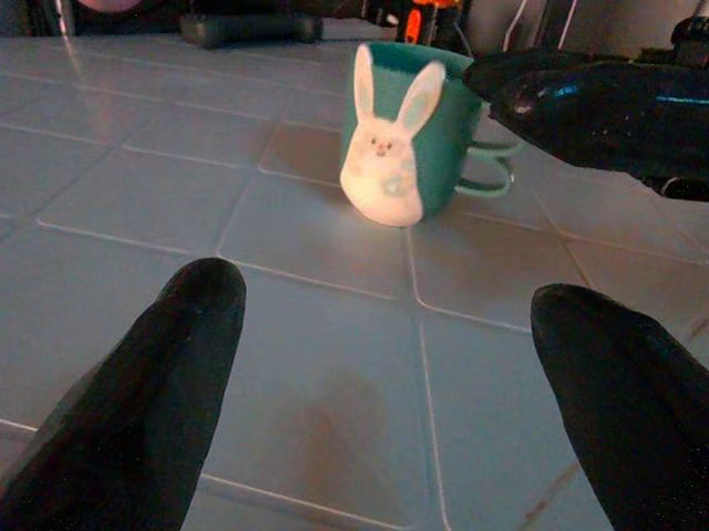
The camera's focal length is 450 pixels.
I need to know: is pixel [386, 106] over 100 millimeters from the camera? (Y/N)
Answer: Y
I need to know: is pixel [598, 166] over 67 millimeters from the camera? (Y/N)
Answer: Y
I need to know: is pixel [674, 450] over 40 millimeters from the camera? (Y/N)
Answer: Y
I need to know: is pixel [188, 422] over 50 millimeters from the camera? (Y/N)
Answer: Y
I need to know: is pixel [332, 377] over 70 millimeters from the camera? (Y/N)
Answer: Y
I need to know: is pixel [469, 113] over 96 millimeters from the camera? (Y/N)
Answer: Y
